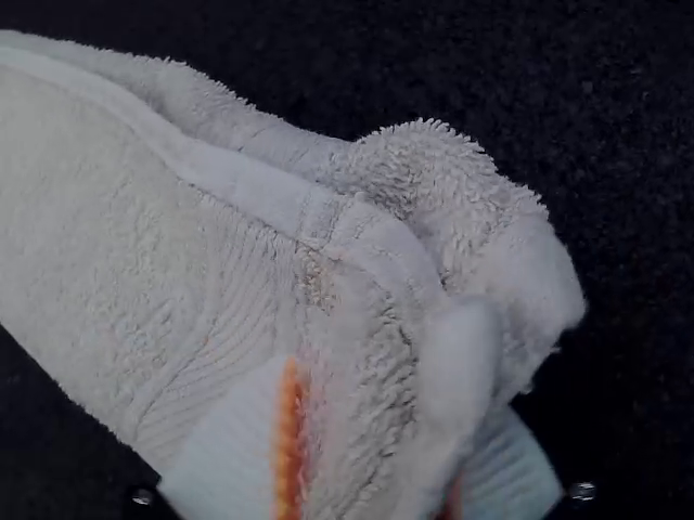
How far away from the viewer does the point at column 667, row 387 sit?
~9.9 cm.

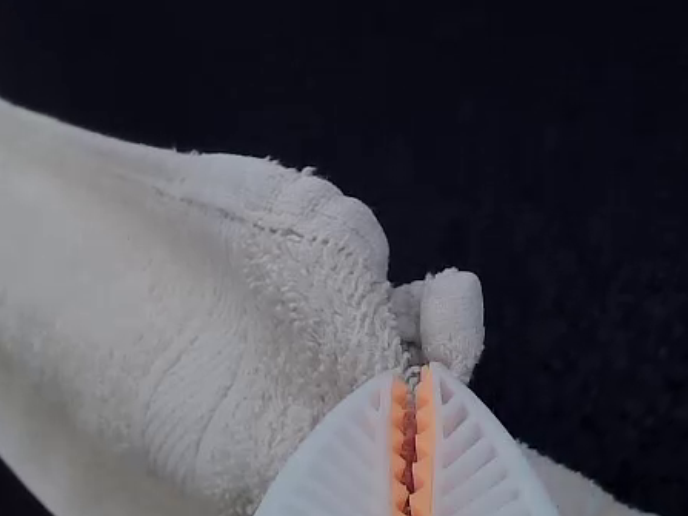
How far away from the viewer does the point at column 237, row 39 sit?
~40.3 cm.

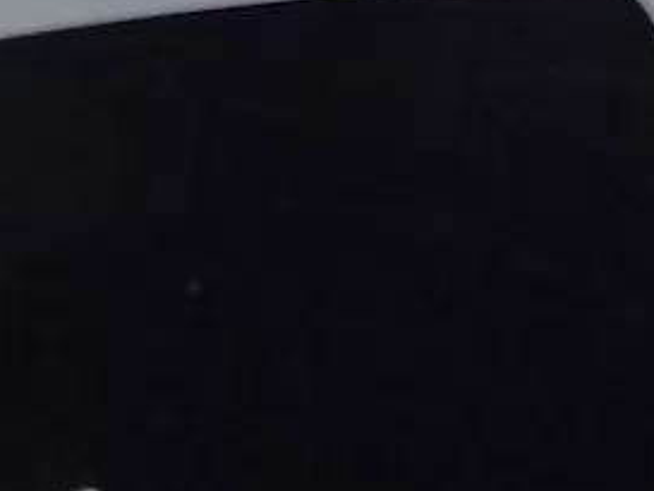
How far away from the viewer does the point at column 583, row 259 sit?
~52.5 cm.

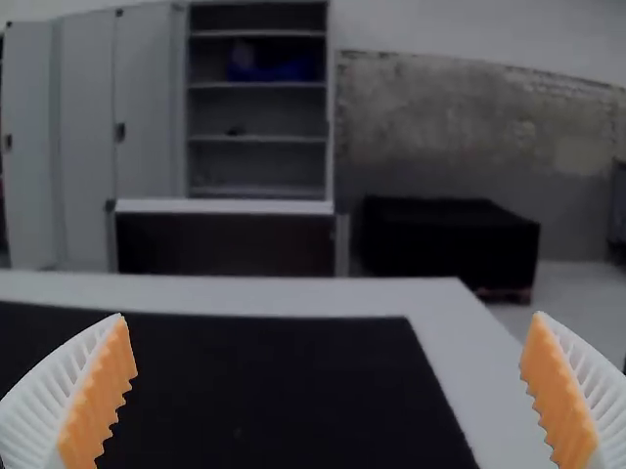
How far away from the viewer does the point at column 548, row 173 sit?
~424.0 cm.

